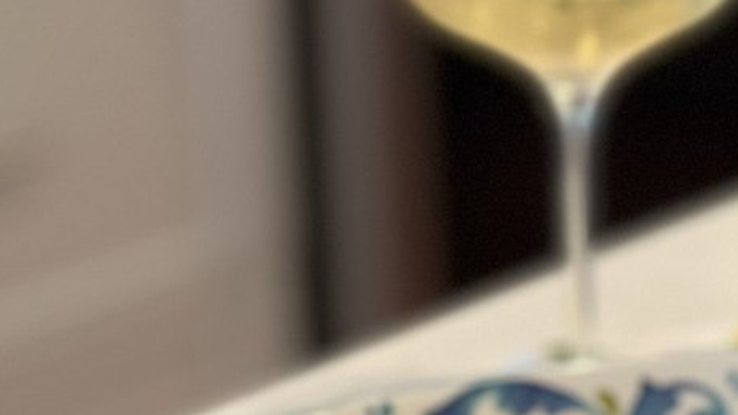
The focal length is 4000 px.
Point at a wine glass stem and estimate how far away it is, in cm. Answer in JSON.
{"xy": [577, 214], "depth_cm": 111.3}
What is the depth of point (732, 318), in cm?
121.1
